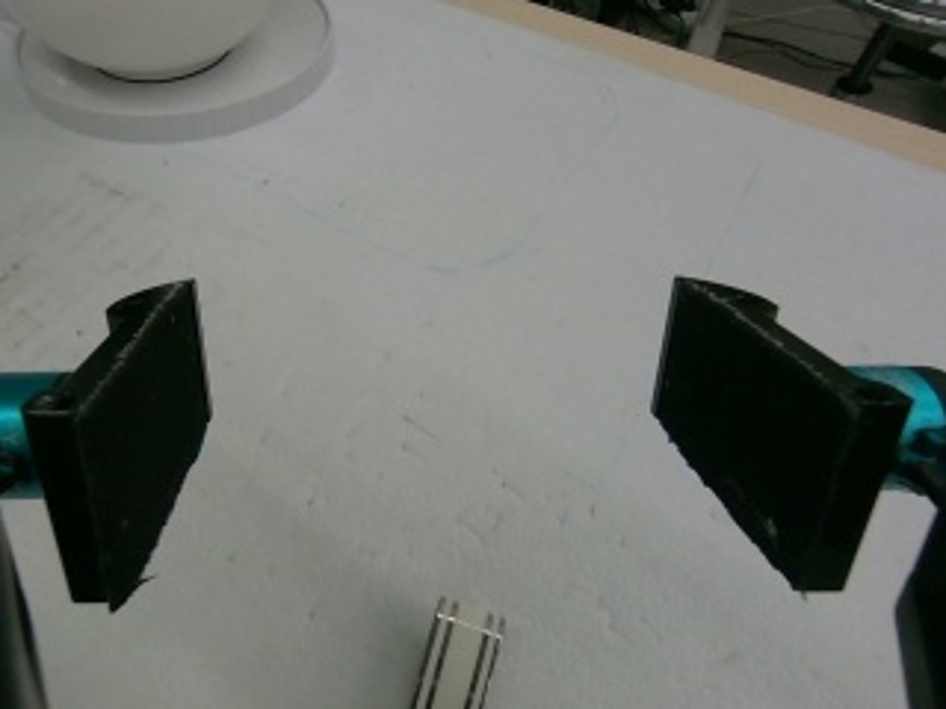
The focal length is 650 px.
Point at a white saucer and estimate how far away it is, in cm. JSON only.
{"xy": [232, 96], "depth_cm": 31.0}
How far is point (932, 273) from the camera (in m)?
0.264
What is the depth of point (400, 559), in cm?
18.9
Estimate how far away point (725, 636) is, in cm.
17.7
